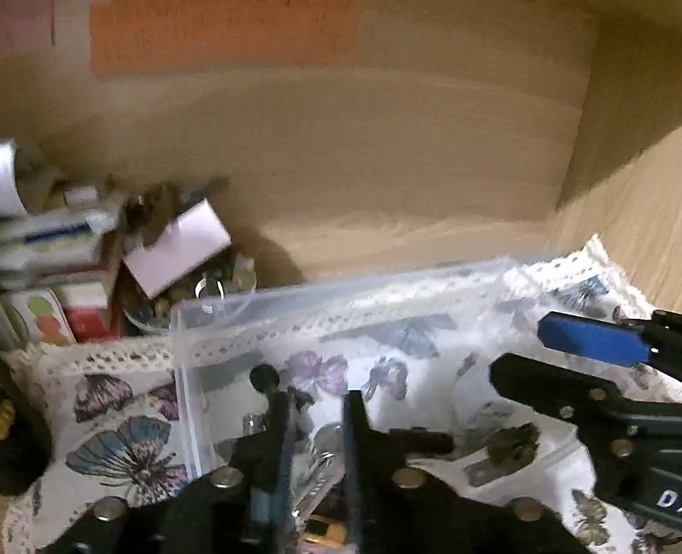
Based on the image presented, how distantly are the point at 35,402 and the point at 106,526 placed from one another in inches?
8.68

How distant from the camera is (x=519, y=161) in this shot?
0.41 metres

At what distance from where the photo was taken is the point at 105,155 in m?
0.25

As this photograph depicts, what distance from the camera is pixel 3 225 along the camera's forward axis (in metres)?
0.17

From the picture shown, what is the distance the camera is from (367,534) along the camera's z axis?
2.57 inches

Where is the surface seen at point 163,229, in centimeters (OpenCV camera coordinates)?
(-11.5, -3.3, 23.3)

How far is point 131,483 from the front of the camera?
17.7cm

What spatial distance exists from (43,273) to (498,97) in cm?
41.8

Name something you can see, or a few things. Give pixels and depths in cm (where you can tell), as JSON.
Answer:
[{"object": "wooden alcove", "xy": [383, 164], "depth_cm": 35.3}, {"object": "black pin", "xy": [266, 381], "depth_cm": 24.8}, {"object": "butterfly cloth", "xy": [118, 441], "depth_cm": 19.5}, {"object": "clear box", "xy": [219, 315]}]

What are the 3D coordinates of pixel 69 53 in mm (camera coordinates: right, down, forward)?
(-193, -170, 196)

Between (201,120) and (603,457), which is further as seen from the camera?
(201,120)

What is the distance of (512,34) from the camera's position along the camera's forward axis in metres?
0.31

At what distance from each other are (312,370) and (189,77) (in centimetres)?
24.1

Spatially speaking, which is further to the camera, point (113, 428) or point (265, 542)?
point (113, 428)

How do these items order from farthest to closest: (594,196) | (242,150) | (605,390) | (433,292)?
1. (594,196)
2. (433,292)
3. (242,150)
4. (605,390)

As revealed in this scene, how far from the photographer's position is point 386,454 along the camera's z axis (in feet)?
0.29

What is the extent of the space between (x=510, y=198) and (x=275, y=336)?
1.067 ft

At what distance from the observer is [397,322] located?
32.7 centimetres
